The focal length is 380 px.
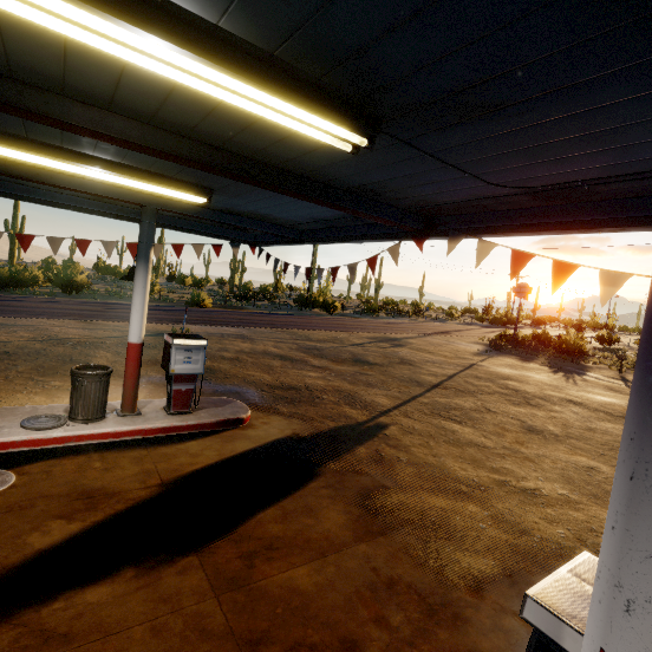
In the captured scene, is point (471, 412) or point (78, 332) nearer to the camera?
point (471, 412)

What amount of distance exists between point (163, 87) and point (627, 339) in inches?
3013

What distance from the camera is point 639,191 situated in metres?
3.58

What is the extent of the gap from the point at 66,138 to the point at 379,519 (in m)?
6.20

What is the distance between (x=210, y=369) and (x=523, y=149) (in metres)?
10.3

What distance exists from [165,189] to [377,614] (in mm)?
5660

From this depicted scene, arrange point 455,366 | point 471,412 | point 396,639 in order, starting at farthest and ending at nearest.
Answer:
point 455,366 → point 471,412 → point 396,639

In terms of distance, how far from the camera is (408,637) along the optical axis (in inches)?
140

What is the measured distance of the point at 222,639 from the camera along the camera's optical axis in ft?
11.0

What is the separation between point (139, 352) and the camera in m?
7.00

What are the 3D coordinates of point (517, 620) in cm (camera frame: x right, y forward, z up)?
(191, 395, -293)

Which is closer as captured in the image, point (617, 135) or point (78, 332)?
point (617, 135)

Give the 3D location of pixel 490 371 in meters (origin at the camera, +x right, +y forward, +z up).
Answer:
(7.24, 17.04, -1.97)

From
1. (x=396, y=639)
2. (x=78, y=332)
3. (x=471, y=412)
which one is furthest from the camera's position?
(x=78, y=332)

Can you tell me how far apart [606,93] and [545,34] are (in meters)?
0.69

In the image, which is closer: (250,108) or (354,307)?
(250,108)

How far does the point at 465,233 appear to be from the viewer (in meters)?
5.13

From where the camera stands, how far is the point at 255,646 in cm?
329

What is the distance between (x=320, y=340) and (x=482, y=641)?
615 inches

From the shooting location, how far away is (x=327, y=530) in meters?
4.90

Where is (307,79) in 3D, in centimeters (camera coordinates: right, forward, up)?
(-12, 233, 156)

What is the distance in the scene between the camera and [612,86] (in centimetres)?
206

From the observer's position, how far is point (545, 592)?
186 cm
